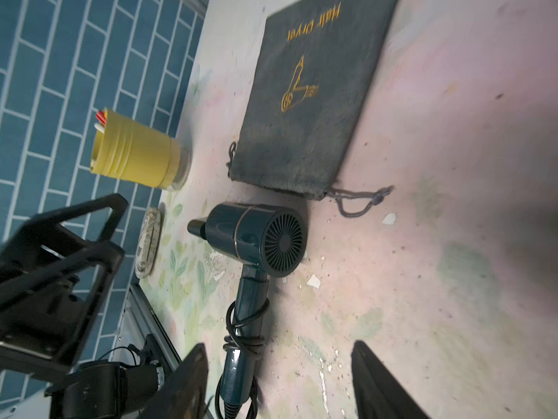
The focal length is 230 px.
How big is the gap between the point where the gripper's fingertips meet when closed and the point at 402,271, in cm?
14.2

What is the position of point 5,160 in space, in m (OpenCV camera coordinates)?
(-0.531, -0.089, 0.445)

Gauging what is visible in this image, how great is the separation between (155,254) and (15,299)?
0.447m

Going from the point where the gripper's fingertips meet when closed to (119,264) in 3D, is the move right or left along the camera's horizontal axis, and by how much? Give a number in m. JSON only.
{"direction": "left", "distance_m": 0.110}

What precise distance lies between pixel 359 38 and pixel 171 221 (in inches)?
18.37

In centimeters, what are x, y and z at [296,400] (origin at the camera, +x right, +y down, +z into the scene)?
(1.7, 18.1, 23.4)

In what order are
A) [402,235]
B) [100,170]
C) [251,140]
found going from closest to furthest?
[402,235] < [251,140] < [100,170]

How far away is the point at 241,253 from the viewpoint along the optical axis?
0.779ft

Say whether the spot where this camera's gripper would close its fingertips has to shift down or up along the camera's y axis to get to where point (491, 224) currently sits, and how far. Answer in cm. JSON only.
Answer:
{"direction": "up", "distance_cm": 4.4}

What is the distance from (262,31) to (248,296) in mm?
401

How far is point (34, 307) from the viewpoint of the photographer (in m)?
0.140

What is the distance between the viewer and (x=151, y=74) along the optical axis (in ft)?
1.928

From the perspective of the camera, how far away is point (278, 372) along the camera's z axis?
0.255 metres

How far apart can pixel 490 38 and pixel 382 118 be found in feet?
0.275

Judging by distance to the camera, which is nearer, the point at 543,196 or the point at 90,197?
the point at 543,196

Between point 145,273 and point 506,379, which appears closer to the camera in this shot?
point 506,379

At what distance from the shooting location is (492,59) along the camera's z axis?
7.07 inches

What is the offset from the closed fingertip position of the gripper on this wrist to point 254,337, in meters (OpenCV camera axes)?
(-0.024, 0.074, 0.154)

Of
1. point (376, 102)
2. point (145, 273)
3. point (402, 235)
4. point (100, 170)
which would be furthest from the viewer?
point (145, 273)

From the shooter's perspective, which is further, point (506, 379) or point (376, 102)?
point (376, 102)

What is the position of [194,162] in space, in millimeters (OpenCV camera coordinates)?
(-180, -91, 495)

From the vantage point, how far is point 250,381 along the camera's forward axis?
0.245 meters

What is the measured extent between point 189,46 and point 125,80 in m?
0.191

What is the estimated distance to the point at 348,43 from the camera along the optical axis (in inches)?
10.41

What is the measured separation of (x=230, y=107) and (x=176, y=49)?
0.334 m

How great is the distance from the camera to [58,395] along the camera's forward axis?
31.4 centimetres

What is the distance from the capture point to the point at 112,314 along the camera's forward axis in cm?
62.7
